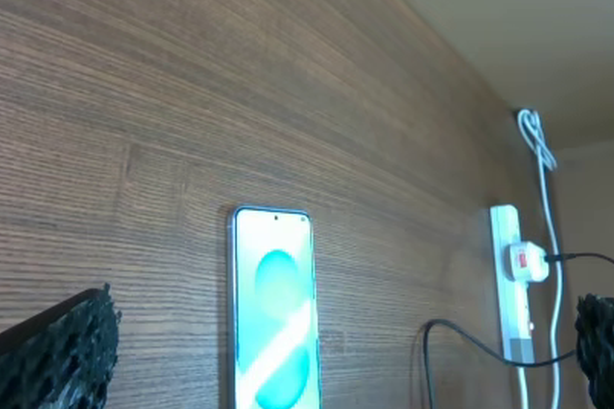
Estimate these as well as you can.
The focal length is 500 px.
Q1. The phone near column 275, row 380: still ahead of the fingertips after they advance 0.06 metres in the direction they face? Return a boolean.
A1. true

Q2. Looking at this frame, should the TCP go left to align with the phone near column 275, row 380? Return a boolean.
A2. true

